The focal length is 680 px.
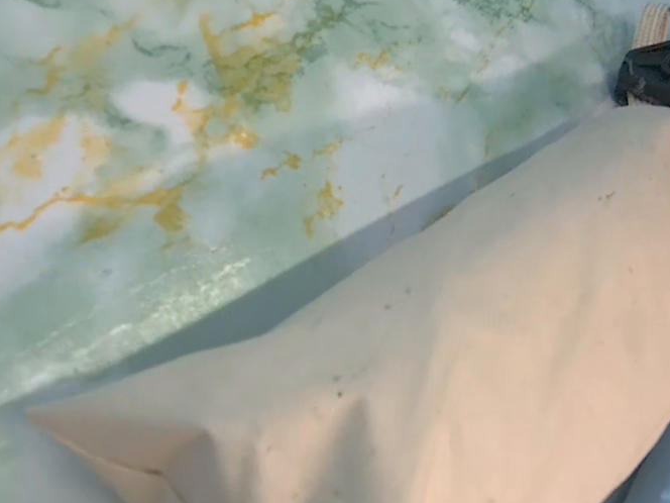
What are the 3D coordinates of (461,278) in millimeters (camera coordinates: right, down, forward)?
(25, 5, 132)

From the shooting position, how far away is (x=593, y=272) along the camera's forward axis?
0.154 metres

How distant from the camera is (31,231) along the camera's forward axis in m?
0.109

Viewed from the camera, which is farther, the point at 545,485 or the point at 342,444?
the point at 545,485

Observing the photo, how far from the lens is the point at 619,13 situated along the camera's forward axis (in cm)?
24.7

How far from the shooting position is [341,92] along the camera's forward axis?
156 millimetres

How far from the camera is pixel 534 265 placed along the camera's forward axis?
0.144 meters

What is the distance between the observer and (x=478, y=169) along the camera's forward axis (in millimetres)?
183

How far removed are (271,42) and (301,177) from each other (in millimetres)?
26

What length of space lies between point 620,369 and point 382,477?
0.254ft

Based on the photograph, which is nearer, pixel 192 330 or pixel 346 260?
pixel 192 330

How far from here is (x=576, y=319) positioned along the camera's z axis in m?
0.146

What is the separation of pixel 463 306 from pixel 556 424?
3.1cm

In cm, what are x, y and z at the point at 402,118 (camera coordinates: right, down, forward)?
(1.7, -2.9, 16.7)

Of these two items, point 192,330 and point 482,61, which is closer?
point 192,330

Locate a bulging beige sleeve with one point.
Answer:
[437, 447]

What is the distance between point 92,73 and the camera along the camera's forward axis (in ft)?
0.396

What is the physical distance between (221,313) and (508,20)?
126 millimetres
